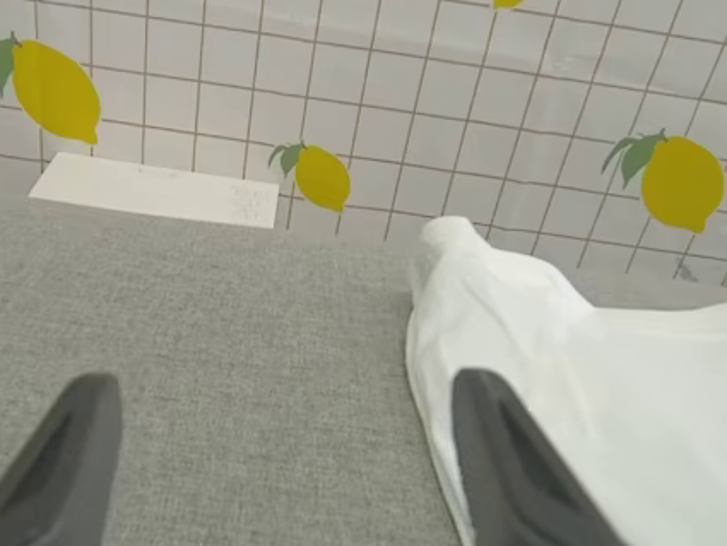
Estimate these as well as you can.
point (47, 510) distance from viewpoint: 3.2 in
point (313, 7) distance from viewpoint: 28.1 in
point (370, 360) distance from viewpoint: 9.2 in
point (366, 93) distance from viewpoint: 29.6 in
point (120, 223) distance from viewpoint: 11.5 in
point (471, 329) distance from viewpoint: 8.9 in
